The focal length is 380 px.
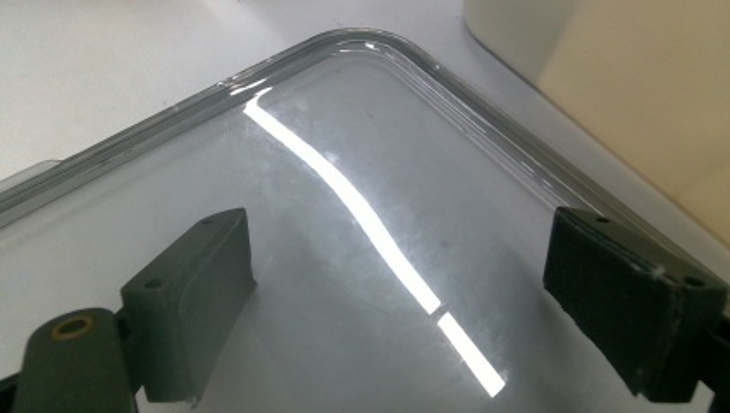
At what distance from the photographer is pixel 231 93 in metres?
0.14

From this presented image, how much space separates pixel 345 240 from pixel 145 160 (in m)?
0.07

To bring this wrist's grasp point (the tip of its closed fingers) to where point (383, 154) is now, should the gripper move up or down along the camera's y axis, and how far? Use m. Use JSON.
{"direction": "up", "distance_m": 0.024}

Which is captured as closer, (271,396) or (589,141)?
(271,396)

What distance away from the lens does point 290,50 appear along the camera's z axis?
0.15m

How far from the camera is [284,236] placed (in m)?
0.11

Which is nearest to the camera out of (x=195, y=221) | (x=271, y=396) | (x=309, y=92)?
(x=271, y=396)

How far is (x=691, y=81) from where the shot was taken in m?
0.09

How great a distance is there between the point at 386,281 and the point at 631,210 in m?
0.08

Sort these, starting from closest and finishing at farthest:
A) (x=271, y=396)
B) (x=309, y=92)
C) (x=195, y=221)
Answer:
(x=271, y=396) → (x=195, y=221) → (x=309, y=92)

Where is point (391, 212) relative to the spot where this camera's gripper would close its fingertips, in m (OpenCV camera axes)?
(0.000, -0.004, 0.003)

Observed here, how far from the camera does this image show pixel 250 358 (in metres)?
0.09

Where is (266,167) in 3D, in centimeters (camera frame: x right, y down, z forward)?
(-3.2, -1.2, 12.2)

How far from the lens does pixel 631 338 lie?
65mm

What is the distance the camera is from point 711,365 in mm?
56

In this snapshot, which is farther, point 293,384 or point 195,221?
point 195,221

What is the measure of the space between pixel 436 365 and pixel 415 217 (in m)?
0.04

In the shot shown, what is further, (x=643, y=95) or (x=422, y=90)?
(x=422, y=90)

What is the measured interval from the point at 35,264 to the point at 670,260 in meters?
0.15

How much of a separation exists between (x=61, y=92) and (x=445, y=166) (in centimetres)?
14.2

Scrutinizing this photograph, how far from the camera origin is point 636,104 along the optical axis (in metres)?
0.11

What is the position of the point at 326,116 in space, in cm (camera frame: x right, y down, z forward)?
(-1.4, -3.2, 13.3)

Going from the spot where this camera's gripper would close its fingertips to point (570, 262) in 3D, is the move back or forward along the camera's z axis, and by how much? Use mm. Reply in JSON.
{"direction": "back", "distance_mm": 32}

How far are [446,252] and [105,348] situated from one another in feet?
0.28

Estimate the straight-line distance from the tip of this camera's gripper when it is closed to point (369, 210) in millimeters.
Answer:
9

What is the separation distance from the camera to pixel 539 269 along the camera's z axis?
0.355 ft

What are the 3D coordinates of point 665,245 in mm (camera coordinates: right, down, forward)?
(88, 12, 109)
